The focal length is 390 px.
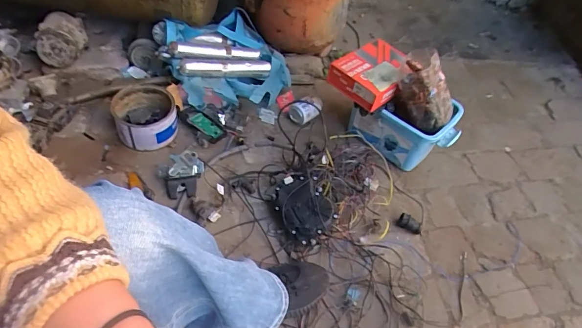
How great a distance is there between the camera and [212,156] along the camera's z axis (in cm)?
101.1

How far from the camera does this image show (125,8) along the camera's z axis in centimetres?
105.9

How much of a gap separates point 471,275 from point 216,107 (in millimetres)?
773

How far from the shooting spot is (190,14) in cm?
107.1

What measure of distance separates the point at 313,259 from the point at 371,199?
0.218m

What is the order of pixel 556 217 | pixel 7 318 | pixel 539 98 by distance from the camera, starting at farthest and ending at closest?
1. pixel 539 98
2. pixel 556 217
3. pixel 7 318

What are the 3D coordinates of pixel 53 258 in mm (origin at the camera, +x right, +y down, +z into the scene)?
(-154, 61, 254)

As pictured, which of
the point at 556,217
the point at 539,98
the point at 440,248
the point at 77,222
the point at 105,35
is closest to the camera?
the point at 77,222

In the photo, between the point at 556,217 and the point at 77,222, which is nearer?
the point at 77,222

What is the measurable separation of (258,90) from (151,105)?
287 mm

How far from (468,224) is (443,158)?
220mm

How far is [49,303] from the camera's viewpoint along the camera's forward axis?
0.784 ft

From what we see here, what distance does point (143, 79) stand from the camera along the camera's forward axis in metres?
1.151

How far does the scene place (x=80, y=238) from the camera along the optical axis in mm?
274

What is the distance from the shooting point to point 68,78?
3.618ft

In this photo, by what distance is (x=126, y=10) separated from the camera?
106.1 centimetres

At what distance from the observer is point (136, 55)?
1157mm

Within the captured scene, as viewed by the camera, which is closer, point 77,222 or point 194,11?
point 77,222

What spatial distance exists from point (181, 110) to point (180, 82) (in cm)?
7.6

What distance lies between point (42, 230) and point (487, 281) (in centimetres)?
89.1

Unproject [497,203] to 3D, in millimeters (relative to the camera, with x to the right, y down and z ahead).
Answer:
(547, 105, 1040)

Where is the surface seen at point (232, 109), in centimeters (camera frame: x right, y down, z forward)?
(-16.7, -15.4, 110.9)

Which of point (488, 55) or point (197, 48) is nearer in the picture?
point (197, 48)
